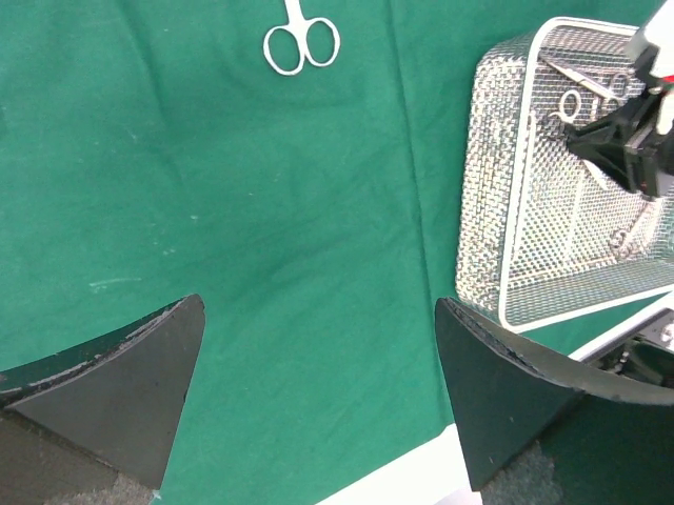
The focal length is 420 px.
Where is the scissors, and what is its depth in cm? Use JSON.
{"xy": [298, 25], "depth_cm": 27.7}
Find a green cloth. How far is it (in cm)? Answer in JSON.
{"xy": [172, 170], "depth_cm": 27.1}
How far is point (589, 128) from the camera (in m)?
0.38
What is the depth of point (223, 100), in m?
0.27
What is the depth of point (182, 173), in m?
0.27
